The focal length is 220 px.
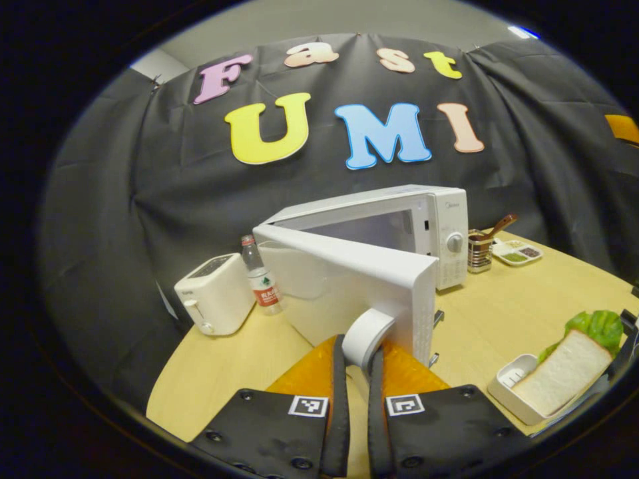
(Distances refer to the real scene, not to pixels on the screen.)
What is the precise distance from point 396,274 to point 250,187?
73.6 centimetres

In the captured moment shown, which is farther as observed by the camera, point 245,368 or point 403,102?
point 403,102

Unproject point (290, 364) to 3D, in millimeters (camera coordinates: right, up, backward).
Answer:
(-68, -275, -348)

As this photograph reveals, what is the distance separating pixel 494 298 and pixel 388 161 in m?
0.650

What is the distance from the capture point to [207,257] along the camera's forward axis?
2.570ft

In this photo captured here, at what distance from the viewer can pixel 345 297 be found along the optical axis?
15.8 centimetres

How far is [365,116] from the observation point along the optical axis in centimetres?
70.4

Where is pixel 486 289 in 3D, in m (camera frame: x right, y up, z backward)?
(0.404, -0.141, -0.392)

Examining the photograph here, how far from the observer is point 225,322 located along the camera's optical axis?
468 millimetres

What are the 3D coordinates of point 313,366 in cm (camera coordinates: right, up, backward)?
(-0.6, -7.9, -9.9)

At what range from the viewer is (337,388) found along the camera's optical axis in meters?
0.076

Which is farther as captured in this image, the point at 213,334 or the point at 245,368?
the point at 213,334

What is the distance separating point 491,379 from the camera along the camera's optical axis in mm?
170

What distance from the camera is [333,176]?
0.753 metres

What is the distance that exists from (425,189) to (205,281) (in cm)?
54.7

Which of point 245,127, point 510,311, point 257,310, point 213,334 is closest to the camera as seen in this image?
point 510,311

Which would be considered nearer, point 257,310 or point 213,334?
point 213,334

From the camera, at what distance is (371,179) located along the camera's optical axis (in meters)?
0.756

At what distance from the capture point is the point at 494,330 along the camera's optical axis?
0.263 metres

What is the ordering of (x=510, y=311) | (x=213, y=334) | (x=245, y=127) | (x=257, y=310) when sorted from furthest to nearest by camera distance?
1. (x=245, y=127)
2. (x=257, y=310)
3. (x=213, y=334)
4. (x=510, y=311)

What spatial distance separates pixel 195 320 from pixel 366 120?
954 millimetres

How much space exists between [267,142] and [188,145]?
36.8 cm

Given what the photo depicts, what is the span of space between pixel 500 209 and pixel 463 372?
922 mm
